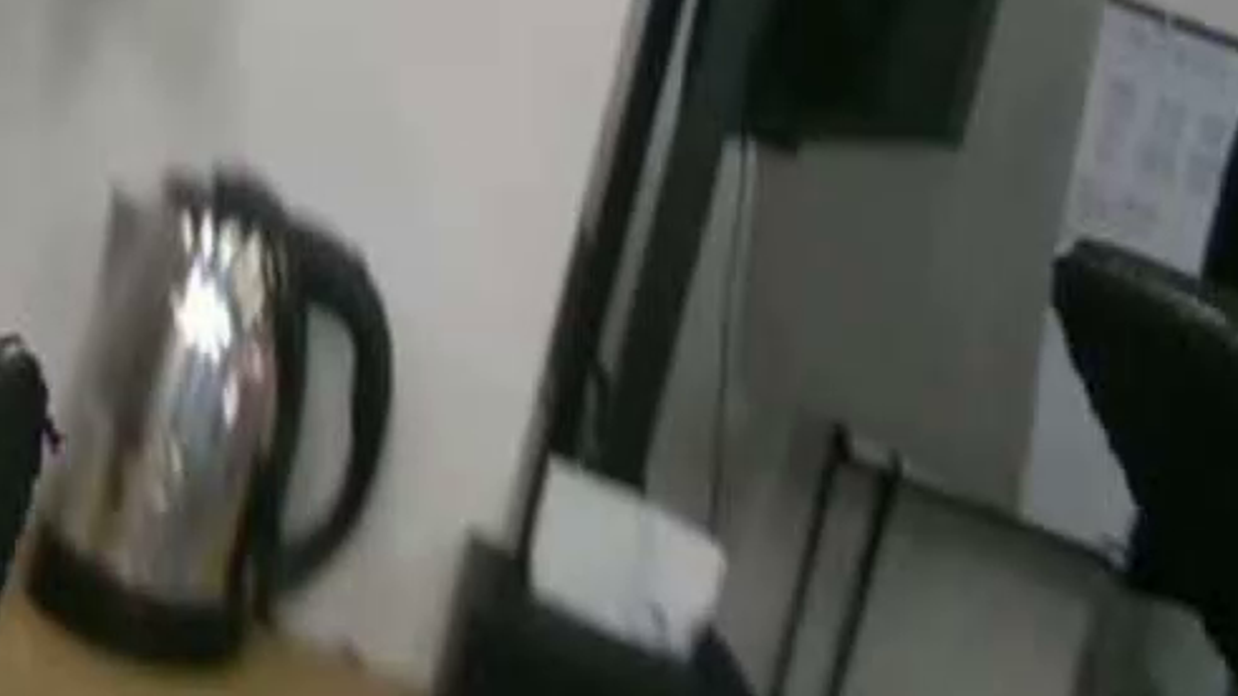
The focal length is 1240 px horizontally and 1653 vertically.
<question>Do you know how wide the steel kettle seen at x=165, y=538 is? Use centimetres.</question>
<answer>20.4</answer>
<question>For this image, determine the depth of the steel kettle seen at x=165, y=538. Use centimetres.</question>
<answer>76.0</answer>
